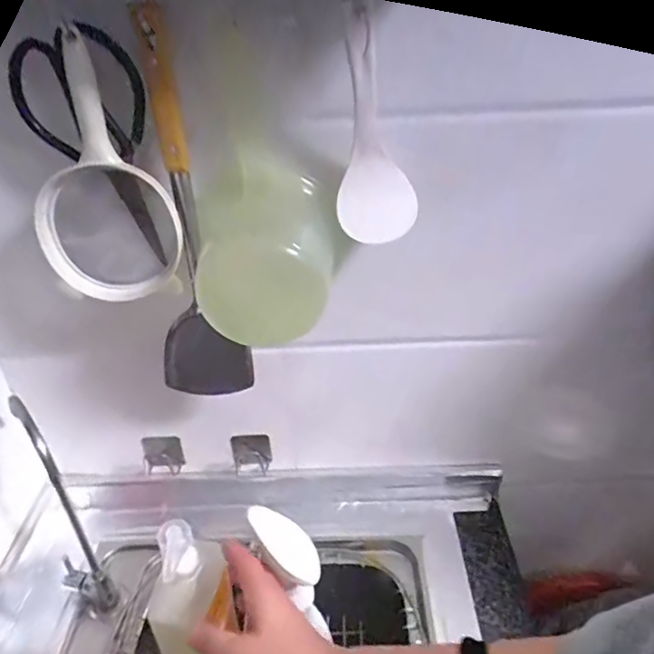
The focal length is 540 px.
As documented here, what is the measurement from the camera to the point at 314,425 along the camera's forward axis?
0.676 m

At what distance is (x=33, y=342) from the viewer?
1.941ft

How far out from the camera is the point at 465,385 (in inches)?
25.55

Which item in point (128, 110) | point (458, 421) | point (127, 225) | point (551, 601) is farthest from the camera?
point (458, 421)

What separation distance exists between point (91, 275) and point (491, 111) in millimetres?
382

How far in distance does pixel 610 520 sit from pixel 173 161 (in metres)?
0.739

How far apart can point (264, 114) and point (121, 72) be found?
11.6 centimetres

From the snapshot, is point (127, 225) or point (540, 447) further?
point (540, 447)

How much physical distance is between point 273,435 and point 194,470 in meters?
0.110

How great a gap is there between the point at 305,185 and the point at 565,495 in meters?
0.573

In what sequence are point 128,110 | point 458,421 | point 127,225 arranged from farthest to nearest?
point 458,421
point 127,225
point 128,110

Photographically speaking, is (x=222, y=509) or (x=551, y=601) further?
(x=222, y=509)

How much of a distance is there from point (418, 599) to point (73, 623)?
1.289 ft

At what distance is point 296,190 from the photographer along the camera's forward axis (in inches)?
18.42

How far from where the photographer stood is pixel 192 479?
2.244ft

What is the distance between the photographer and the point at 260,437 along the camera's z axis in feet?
2.221

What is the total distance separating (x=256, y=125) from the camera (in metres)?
0.473

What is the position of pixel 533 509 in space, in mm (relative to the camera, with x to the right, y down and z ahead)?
(294, 259, 766)

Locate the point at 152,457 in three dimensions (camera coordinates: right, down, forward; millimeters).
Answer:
(-216, 162, 669)

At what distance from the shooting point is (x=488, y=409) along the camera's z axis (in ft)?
2.238

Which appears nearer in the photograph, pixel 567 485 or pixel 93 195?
pixel 93 195

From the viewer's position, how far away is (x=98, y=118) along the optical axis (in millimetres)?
428

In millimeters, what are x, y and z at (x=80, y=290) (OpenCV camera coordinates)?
(-223, -33, 487)
